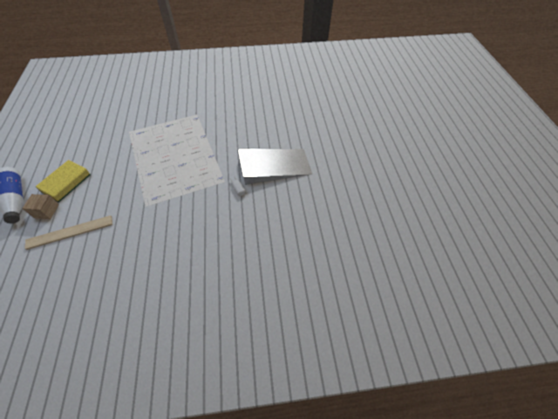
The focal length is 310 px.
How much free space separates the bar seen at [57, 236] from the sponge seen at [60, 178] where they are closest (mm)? 91
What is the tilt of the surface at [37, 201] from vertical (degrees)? 90
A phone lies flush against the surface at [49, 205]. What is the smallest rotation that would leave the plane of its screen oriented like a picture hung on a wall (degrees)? 1
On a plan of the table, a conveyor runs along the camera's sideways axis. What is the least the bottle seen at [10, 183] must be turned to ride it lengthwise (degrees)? 61
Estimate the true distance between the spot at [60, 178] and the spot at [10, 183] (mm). 107
